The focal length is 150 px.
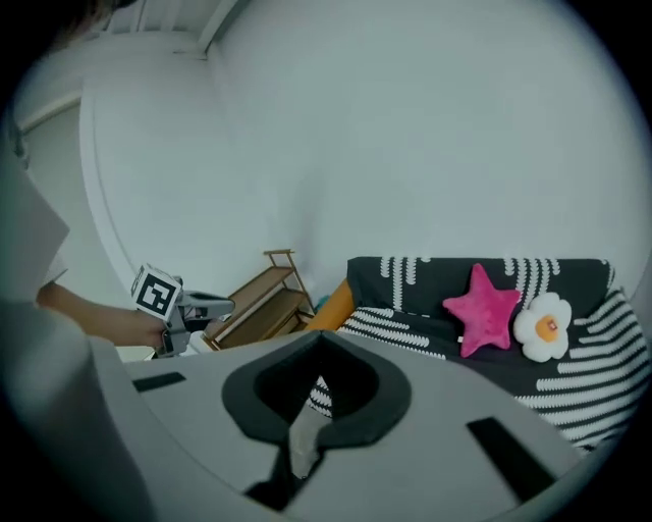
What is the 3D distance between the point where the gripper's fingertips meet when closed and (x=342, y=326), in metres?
0.735

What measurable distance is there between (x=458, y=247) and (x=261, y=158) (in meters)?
1.275

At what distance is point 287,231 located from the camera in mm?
1140

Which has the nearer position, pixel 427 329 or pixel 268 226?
pixel 427 329

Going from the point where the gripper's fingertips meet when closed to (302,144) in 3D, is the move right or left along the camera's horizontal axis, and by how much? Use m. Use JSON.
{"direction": "left", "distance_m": 0.106}

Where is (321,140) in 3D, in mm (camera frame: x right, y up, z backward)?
(-6, 595, -670)

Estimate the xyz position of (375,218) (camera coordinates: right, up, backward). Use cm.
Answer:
(26.2, 19.5, -73.2)

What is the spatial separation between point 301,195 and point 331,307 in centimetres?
68.5

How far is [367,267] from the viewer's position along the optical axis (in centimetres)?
84.0

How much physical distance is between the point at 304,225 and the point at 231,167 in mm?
731

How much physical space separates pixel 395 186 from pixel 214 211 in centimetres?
110.5

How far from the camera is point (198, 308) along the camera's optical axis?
233 mm

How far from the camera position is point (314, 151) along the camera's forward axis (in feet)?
2.367

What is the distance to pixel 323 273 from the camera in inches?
45.52

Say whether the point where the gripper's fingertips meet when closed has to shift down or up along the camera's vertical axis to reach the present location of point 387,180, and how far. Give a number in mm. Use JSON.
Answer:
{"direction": "up", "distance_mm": 393}

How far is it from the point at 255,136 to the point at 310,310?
1434 mm

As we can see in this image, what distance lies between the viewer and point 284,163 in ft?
2.811

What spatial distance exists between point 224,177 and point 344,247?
3.261ft

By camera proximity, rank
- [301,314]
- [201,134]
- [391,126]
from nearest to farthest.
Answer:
[391,126]
[201,134]
[301,314]

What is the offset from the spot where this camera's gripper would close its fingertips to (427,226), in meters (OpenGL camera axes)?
(0.473, 0.191, -0.497)

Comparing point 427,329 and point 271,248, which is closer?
point 427,329

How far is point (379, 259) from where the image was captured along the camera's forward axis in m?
0.809

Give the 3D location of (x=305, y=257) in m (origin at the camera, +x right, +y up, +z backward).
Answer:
(-0.135, 0.004, -1.174)

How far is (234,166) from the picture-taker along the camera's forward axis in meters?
0.989

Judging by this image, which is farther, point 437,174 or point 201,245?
point 201,245

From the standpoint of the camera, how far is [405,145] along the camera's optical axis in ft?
1.624

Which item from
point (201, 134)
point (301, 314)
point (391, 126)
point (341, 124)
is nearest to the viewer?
point (391, 126)
